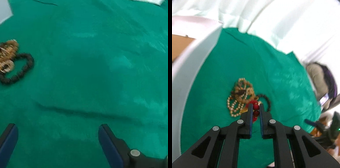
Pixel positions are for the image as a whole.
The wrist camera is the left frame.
Input: I need the actual distance from pixel (4,34) to the green cloth at (104,68), not the on-screen one.
Output: roughly 28.3 centimeters
Input: Checking: how far is the green cloth at (104,68) from my camera right now?
Output: roughly 22.2 centimeters
Input: For this image, is pixel (135,0) less than 20 centimeters away from the camera? (yes/no)
Output: no
Input: Which one is more in the foreground, pixel (4,34) or pixel (69,13)?
Output: pixel (4,34)
Input: Length of the straight line joining pixel (29,88) and pixel (53,9)?
Output: roughly 31.1 centimeters
Input: Depth estimate for pixel (105,13), please.
Output: roughly 34.9 centimeters
Input: Which is nearer in depth, pixel (106,126) or pixel (29,88)?
Output: pixel (106,126)
